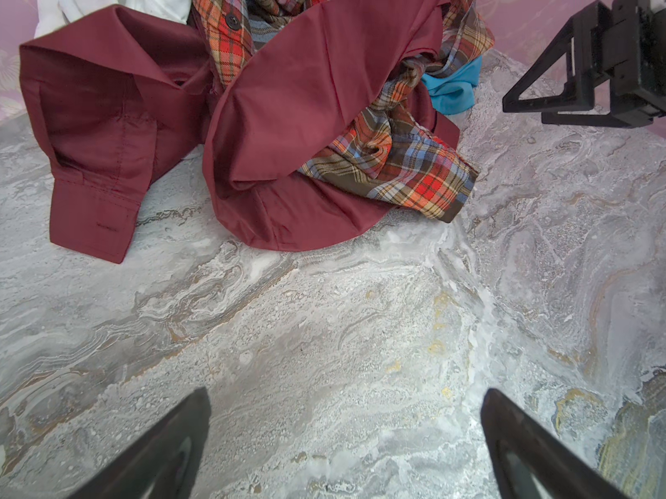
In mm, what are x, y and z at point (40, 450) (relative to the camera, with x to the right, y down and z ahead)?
(-209, 134, 212)

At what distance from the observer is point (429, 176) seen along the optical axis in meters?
0.260

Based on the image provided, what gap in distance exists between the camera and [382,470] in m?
0.210

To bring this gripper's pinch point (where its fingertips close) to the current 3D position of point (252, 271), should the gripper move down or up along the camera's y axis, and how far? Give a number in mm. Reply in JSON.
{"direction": "up", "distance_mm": 30}

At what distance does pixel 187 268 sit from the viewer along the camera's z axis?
0.273 meters

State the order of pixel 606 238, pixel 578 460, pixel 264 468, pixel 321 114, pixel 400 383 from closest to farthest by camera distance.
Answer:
pixel 578 460 < pixel 264 468 < pixel 400 383 < pixel 321 114 < pixel 606 238

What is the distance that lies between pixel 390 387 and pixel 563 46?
0.962ft

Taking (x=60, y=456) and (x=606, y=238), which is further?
(x=606, y=238)

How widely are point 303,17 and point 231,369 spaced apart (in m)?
0.266

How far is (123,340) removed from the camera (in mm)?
245

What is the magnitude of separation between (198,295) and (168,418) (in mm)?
199

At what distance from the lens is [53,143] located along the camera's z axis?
8.91 inches

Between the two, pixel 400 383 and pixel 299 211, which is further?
pixel 299 211

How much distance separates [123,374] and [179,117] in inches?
7.97

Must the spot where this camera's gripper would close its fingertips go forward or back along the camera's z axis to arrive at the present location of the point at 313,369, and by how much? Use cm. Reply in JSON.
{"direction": "forward", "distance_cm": 14.4}

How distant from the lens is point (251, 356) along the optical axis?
242mm

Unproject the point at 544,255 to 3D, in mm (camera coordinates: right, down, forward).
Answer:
(228, 6, 290)

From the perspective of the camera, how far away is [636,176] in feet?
1.121

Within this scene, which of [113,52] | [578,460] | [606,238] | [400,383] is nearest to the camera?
[578,460]

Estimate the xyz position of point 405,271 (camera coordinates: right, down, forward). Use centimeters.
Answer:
(7.3, 2.1, 27.8)

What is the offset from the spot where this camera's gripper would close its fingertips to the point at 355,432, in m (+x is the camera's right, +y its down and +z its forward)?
(0.015, 0.084, 0.126)

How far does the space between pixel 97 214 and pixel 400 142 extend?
0.965 ft

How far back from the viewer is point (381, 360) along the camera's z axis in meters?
0.243

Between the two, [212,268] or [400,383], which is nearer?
[400,383]

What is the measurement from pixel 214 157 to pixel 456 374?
0.903 ft

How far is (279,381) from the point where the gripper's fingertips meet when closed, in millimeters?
156

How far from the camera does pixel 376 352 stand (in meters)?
0.245
